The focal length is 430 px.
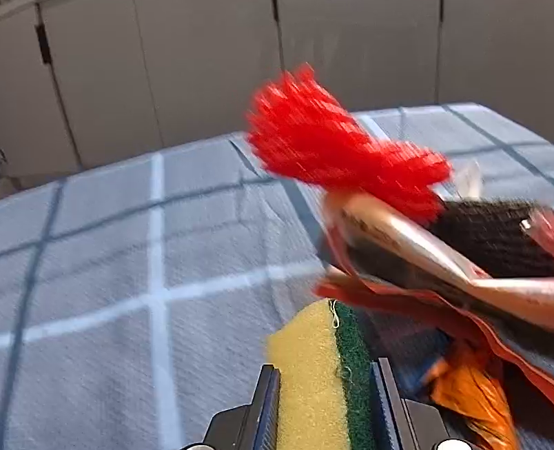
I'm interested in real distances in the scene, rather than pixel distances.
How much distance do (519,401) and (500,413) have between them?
0.032 metres

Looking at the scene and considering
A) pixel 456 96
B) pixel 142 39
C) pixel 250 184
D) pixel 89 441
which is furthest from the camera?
pixel 142 39

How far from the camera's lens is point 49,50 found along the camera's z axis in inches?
48.48

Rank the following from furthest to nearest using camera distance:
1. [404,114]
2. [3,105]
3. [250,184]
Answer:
[3,105]
[404,114]
[250,184]

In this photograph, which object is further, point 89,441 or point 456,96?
point 456,96

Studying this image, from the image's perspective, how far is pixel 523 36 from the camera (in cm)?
91.3

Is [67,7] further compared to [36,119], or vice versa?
[36,119]

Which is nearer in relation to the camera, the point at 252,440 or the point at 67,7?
the point at 252,440

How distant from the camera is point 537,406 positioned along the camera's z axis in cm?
15.4

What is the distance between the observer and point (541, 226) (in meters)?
0.148

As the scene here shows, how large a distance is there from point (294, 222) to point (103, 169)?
227 mm

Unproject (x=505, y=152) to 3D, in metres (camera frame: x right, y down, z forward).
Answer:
(0.209, -0.072, 0.352)

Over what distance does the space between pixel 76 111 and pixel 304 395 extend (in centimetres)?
151.0

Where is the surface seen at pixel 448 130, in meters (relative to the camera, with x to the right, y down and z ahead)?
(0.168, -0.097, 0.395)

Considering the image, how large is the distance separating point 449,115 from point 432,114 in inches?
0.76

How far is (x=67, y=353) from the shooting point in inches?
8.53

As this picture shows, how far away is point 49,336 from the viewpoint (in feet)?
0.752

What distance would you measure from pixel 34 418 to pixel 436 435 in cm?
20.1

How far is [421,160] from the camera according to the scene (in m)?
0.198

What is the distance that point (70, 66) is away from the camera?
49.40 inches

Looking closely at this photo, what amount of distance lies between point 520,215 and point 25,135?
1.730 meters

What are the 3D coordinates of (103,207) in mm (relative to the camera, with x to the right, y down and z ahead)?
(-147, -17, 340)

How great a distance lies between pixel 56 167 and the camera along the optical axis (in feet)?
4.967
